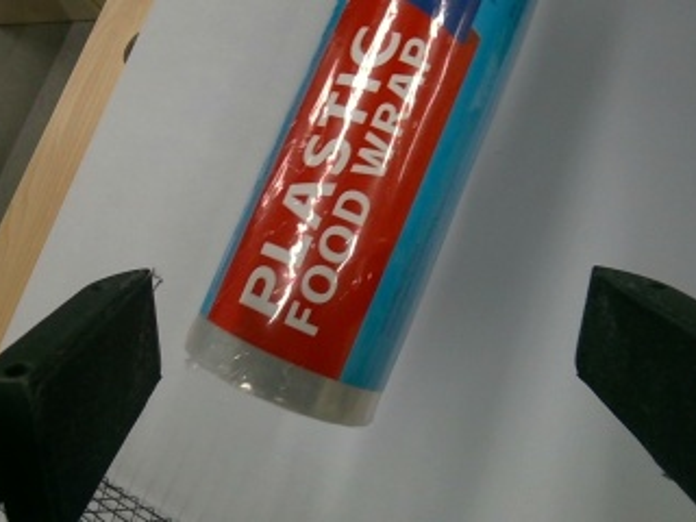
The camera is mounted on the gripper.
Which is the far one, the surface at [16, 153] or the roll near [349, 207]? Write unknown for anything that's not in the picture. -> surface at [16, 153]
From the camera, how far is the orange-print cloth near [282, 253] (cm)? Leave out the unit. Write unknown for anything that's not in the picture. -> unknown
